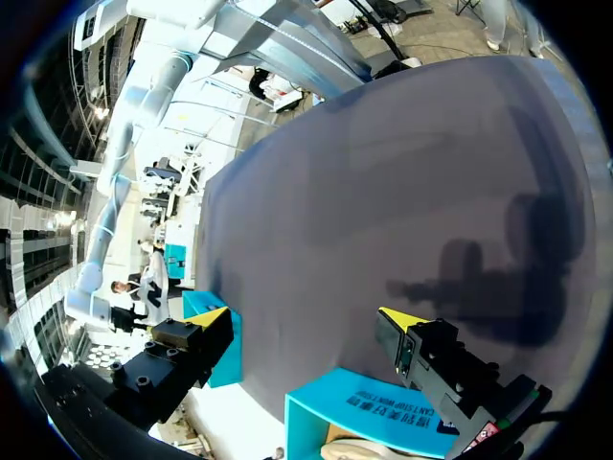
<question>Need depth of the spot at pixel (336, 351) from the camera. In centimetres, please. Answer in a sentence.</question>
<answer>Measured from the camera, the spot at pixel (336, 351) is 36.1 centimetres away.</answer>
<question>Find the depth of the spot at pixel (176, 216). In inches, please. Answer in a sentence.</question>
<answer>From where the picture was taken, the spot at pixel (176, 216) is about 197.7 inches away.</answer>
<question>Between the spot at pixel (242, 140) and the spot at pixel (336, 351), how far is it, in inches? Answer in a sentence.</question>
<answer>In the real scene, the spot at pixel (336, 351) and the spot at pixel (242, 140) are separated by 121.3 inches, point to point.</answer>
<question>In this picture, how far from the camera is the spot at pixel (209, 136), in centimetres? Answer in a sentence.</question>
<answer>The spot at pixel (209, 136) is at a depth of 380.1 centimetres.</answer>
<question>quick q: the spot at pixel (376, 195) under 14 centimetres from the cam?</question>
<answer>no</answer>
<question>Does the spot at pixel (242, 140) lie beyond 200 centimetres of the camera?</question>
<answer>yes</answer>
